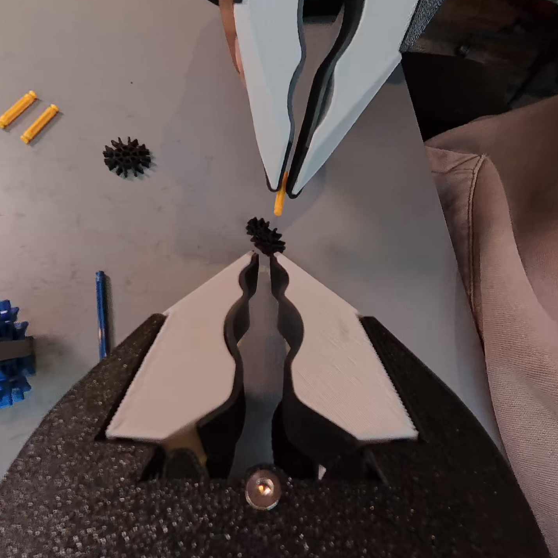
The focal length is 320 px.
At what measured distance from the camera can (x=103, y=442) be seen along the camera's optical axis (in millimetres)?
61

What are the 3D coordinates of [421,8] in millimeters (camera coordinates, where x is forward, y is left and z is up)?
(115, -49, 94)

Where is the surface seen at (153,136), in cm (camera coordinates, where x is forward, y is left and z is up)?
(17.7, 7.1, 7.9)

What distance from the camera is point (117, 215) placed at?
156 mm

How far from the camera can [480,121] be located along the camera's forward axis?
0.26m

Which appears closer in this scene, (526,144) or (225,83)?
(225,83)

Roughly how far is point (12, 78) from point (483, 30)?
7.343 ft

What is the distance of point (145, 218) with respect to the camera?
6.27 inches

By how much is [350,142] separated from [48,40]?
0.19m

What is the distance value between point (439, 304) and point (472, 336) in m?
0.03

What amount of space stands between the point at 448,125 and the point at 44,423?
0.43 m

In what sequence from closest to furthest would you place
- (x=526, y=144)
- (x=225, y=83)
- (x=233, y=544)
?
(x=233, y=544)
(x=225, y=83)
(x=526, y=144)

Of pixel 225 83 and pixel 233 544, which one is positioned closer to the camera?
pixel 233 544

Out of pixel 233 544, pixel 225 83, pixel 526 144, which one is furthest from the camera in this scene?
pixel 526 144

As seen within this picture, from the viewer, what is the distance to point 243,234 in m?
0.17

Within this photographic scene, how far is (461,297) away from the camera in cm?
19.3

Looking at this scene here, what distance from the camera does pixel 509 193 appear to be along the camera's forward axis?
0.737ft

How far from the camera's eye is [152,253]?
0.506ft

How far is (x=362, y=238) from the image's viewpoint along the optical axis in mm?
189

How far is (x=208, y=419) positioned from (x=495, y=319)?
0.544 ft

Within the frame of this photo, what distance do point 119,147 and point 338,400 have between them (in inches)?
6.52

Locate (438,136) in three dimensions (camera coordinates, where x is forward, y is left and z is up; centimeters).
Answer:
(26.4, -12.8, 11.5)
